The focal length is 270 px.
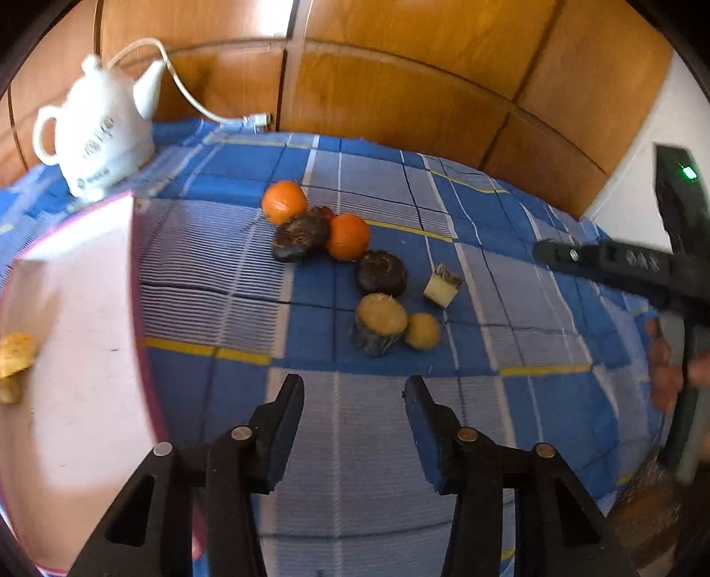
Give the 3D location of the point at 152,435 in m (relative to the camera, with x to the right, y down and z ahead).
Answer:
(-0.096, 0.061, 0.095)

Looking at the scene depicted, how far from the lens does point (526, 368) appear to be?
20.9 centimetres

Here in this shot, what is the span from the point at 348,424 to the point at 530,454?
11.1 centimetres

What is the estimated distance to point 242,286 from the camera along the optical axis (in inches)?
7.53

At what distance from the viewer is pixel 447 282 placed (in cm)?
20.4

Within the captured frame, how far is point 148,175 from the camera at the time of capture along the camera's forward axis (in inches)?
9.55

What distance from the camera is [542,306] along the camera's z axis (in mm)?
265

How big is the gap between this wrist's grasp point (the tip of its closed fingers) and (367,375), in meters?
0.05

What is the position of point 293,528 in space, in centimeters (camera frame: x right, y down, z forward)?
(-3.2, 11.9, 11.0)

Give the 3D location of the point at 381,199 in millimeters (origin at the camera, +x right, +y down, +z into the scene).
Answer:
(33, -125, 293)

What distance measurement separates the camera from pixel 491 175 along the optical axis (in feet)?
1.49

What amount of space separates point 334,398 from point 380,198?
0.753 ft

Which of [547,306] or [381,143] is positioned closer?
[547,306]

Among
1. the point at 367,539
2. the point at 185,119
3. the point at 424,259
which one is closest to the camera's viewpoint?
the point at 367,539

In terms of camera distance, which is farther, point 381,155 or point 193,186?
point 381,155

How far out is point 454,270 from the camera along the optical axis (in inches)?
10.13

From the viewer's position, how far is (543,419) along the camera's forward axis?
0.18m

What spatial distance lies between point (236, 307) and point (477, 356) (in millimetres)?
190

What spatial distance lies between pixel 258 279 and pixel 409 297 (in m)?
0.12

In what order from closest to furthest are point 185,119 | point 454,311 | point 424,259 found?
point 454,311, point 424,259, point 185,119

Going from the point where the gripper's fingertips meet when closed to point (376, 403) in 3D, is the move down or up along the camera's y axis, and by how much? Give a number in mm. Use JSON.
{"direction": "down", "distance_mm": 25}

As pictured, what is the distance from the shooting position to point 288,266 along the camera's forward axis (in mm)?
213

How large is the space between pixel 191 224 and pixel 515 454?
27.6 cm

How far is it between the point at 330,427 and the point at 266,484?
3.69 inches

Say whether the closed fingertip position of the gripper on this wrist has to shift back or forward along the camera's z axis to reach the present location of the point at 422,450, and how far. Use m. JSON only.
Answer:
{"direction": "back", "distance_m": 0.052}

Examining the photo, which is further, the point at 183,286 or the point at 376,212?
the point at 376,212

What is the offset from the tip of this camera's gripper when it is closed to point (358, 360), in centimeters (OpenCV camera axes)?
(0.4, -0.1, 5.1)
